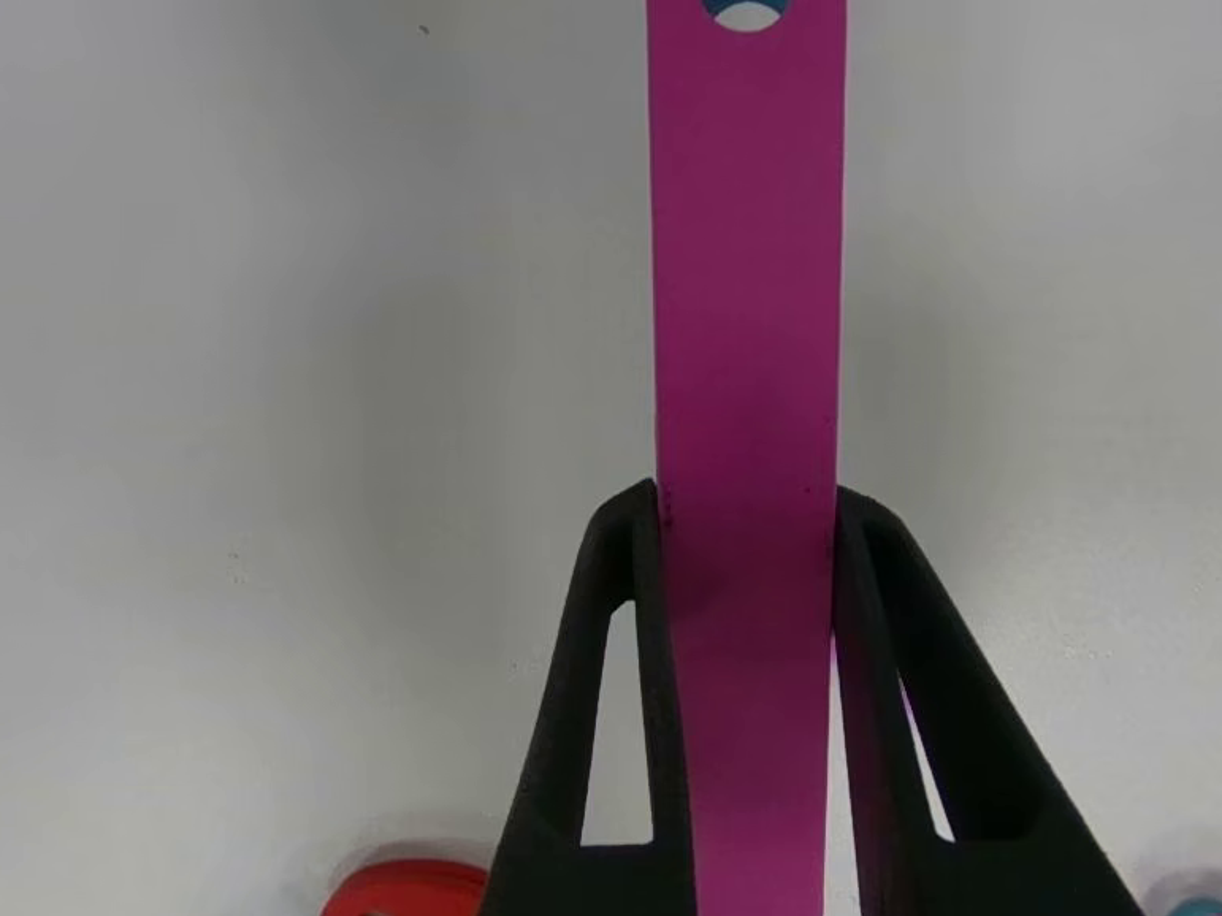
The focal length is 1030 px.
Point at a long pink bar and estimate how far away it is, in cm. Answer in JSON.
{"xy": [742, 84], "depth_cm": 10.5}
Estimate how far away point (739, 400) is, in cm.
11.5
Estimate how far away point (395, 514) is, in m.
0.174
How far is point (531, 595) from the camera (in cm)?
17.6
